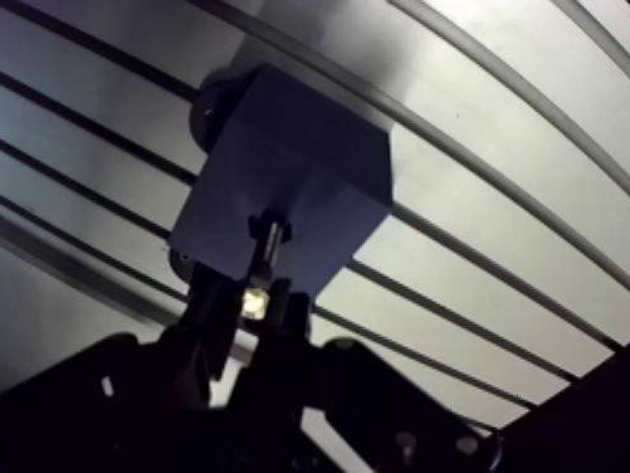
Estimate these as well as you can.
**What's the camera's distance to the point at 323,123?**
approx. 8 in

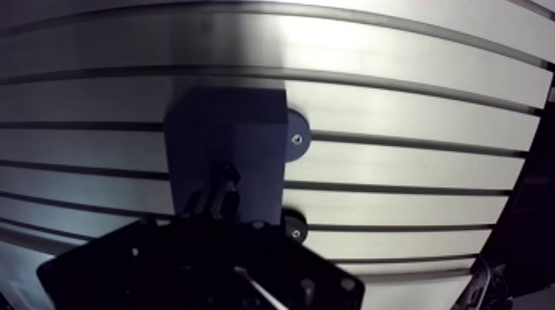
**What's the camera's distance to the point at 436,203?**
approx. 12 in

